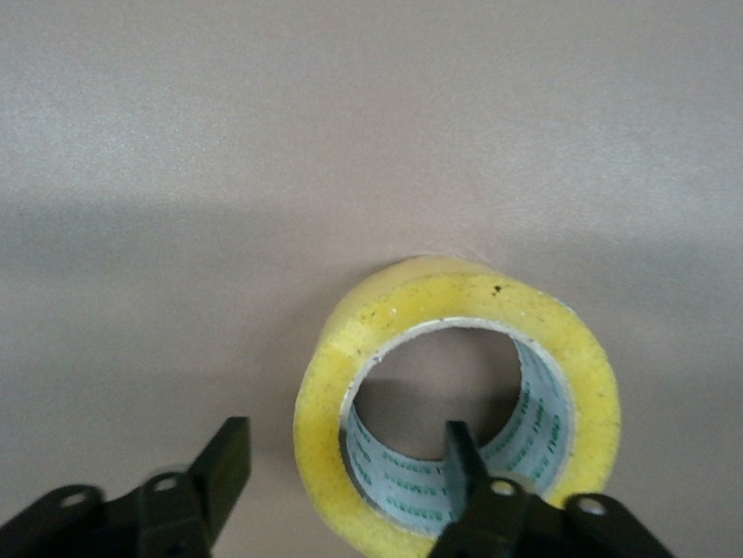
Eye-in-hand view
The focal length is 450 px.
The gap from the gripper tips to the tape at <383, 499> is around 0.8 inches.
